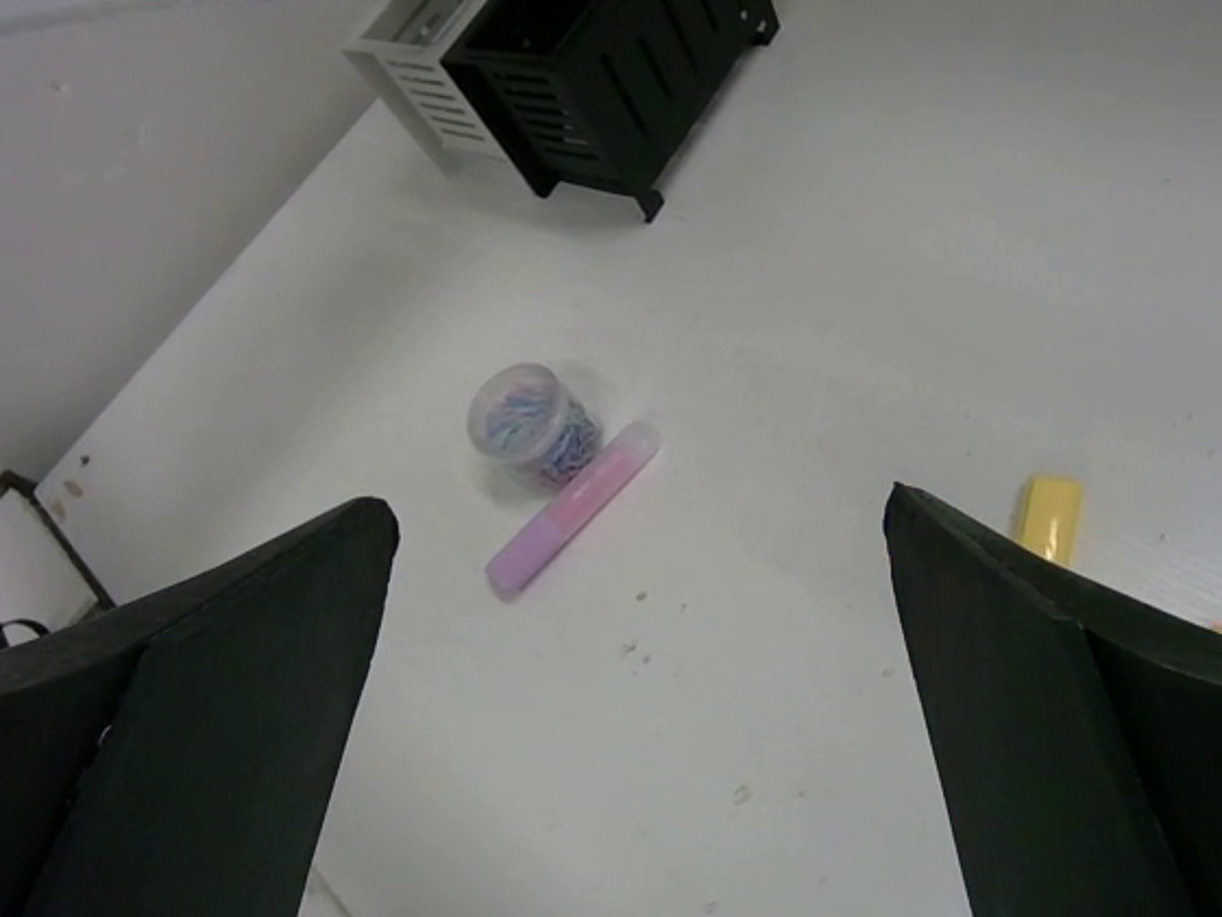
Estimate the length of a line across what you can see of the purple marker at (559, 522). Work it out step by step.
Real size ≈ 12.1 cm
Edge pixels: (493, 589), (652, 430)
Size in the image = √((652 − 493)² + (589 − 430)²) = 225 px
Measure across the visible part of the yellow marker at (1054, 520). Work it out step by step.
Real size ≈ 2.3 cm
Edge pixels: (1021, 515), (1077, 524)
Size in the image = √((1077 − 1021)² + (524 − 515)²) = 57 px
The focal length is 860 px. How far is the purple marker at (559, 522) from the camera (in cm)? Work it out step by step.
Depth = focal length × real size / size in the image = 860 × 12.1 / 225 = 46.2 cm
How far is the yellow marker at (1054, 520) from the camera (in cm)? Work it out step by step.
Depth = focal length × real size / size in the image = 860 × 2.3 / 57 = 34.7 cm
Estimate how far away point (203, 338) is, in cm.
70.9
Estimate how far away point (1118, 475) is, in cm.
37.9
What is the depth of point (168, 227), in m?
0.739
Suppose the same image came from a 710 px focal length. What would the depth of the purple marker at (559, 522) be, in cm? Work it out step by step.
Depth = focal length × real size / size in the image = 710 × 12.1 / 225 = 38.2 cm
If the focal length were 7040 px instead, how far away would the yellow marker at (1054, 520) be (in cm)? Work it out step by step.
Depth = focal length × real size / size in the image = 7040 × 2.3 / 57 = 284.1 cm
